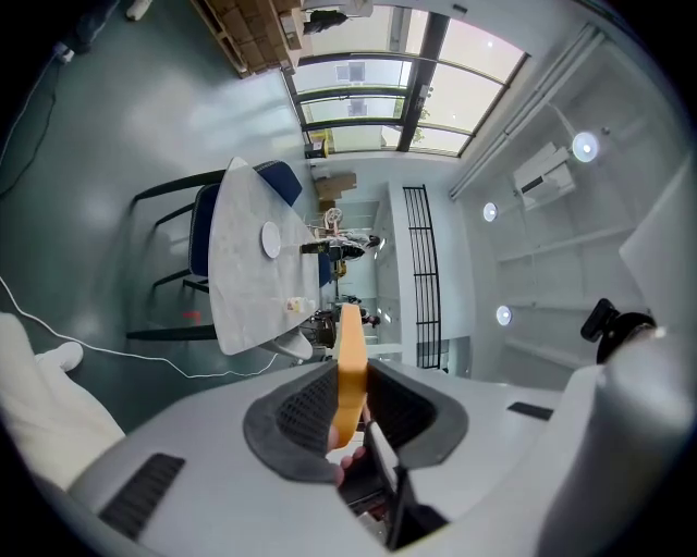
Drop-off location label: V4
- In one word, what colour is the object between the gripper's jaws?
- Orange
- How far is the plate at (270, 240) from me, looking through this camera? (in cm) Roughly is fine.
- About 64 centimeters
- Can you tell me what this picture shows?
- A sideways fisheye view of a bright indoor room with a pale table, dark chairs, large windows and ceiling lights, seen past a gripper in the foreground.
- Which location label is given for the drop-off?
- It is V4.
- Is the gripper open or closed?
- It is closed around an object.
